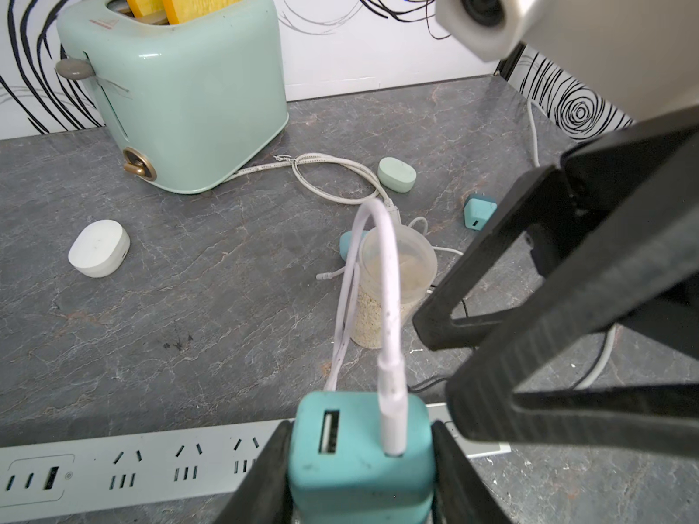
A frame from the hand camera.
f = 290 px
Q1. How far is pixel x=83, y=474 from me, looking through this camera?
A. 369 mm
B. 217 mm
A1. B

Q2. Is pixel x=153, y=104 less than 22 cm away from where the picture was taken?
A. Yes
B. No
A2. B

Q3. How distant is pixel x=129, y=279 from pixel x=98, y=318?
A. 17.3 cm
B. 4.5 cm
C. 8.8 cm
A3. B

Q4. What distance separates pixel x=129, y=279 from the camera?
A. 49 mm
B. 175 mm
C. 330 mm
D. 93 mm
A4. C

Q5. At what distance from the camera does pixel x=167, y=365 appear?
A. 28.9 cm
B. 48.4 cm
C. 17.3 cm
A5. A

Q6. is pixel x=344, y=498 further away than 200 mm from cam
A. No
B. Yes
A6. A

